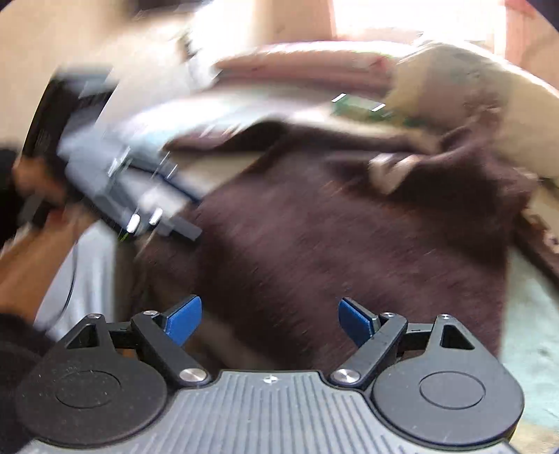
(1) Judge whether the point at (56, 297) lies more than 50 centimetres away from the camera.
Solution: no
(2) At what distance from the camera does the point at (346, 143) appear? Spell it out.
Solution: thirty-seven centimetres
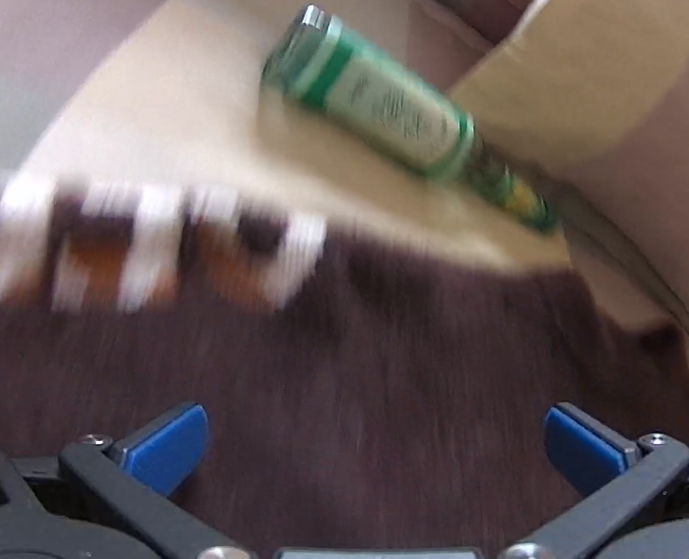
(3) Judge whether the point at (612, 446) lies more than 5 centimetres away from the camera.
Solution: yes
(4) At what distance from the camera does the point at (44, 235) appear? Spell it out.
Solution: fifteen centimetres
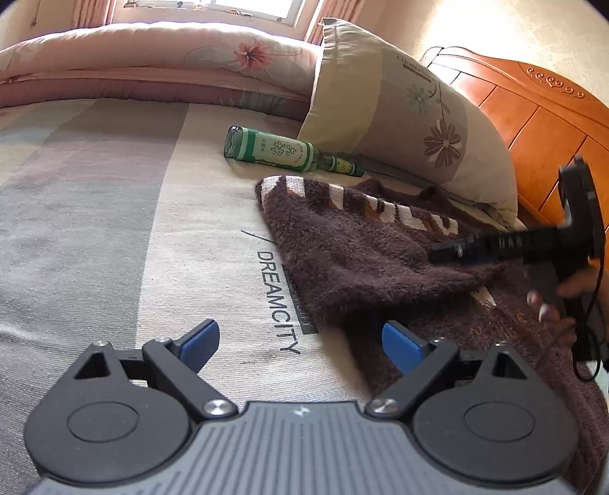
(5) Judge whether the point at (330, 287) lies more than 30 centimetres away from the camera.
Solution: no
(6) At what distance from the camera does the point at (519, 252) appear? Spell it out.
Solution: eighteen centimetres
